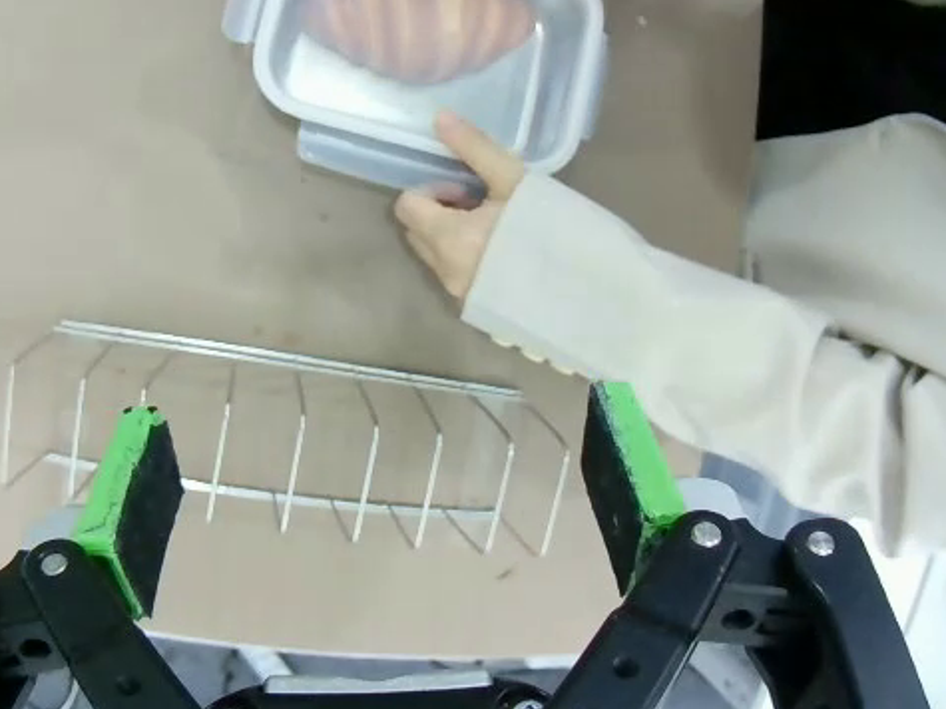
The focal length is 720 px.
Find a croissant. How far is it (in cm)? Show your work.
Position in the image: (429, 24)
Edge pixels: (308, 33), (532, 16)
Apparent size = √((532 − 308)² + (33 − 16)²) = 225 px
True size ≈ 13.9 cm
Distance from the camera = focal length × true size ÷ apparent size = 720 × 13.9 ÷ 225 = 44.5 cm
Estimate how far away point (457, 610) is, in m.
0.472
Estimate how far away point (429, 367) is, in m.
0.466
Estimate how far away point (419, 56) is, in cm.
41.8
